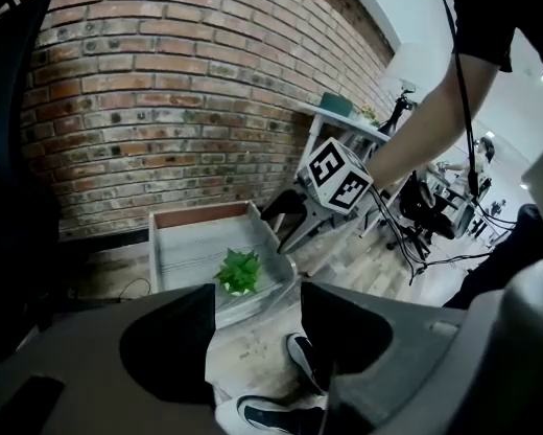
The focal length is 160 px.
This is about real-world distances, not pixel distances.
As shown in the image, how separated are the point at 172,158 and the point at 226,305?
56.0 cm

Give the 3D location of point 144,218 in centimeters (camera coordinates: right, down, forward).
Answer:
(-60.1, 1.2, 62.7)

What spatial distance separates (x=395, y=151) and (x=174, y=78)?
0.632 meters

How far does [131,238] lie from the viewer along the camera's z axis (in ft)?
2.081

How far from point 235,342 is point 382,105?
192.1 cm

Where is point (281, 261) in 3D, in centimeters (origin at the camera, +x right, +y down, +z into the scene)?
(2.8, 12.3, 43.4)

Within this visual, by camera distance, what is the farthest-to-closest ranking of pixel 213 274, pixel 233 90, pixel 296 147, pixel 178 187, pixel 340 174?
1. pixel 296 147
2. pixel 178 187
3. pixel 233 90
4. pixel 213 274
5. pixel 340 174

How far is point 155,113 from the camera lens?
39.1 cm

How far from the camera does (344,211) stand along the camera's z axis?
0.234 m

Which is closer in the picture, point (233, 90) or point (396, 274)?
point (233, 90)

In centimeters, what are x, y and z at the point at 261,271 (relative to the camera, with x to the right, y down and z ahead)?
(-2.6, 14.8, 42.7)

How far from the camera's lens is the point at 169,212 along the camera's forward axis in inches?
15.92

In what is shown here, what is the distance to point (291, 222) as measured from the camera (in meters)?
1.189

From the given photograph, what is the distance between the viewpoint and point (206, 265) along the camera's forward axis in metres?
0.390

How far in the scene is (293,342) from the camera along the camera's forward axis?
0.577 meters

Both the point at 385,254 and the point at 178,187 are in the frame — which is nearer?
the point at 178,187

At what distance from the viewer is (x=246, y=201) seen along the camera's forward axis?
21.22 inches

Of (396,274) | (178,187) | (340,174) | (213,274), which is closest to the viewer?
(340,174)

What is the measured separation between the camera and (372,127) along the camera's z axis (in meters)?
0.856

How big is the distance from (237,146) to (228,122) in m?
0.122

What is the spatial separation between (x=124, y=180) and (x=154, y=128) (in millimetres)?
242

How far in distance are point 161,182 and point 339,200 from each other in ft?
2.216

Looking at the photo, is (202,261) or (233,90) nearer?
(202,261)
